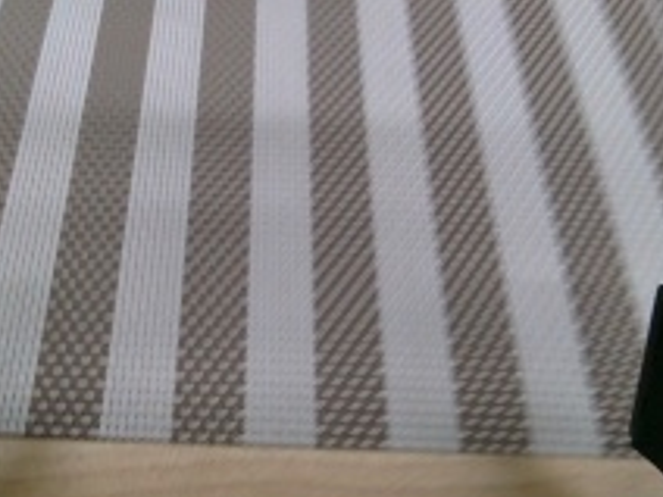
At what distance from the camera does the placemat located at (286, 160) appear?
Approx. 132 mm
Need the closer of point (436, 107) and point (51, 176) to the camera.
Point (51, 176)
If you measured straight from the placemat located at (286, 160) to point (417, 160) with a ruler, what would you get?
Approx. 26 mm
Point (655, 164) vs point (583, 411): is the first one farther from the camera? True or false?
True
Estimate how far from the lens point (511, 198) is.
Approx. 134 mm
